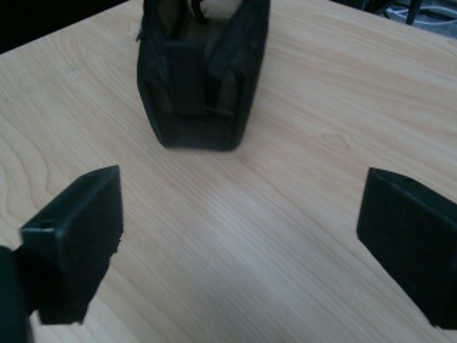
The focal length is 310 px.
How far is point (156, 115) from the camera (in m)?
0.19
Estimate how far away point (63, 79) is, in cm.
28.0
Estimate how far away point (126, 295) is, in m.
0.16
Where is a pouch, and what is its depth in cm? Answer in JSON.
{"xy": [204, 67], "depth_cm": 15.7}
